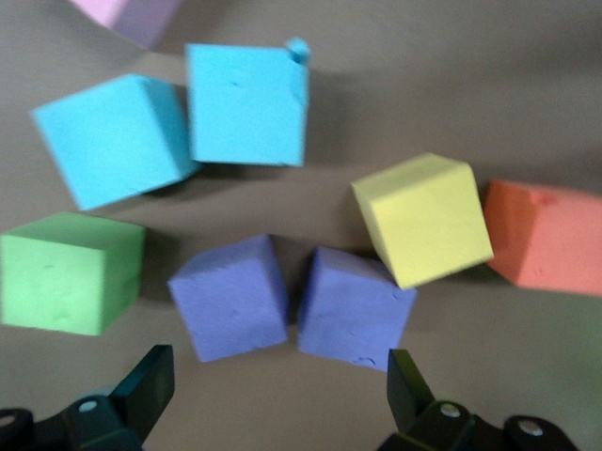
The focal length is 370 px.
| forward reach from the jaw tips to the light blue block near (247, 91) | 3.8cm |
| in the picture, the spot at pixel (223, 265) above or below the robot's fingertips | above |
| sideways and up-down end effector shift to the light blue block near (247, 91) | left: 1.9cm / up: 13.2cm |
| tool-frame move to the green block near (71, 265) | left: 13.0cm / up: 3.6cm / forward: 5.7cm |
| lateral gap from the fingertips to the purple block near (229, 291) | left: 3.6cm |
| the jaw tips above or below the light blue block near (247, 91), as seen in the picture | below |
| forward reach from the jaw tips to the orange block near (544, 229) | 6.0cm |
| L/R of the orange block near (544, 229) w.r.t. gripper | right |
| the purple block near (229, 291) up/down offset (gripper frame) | up: 1.9cm |
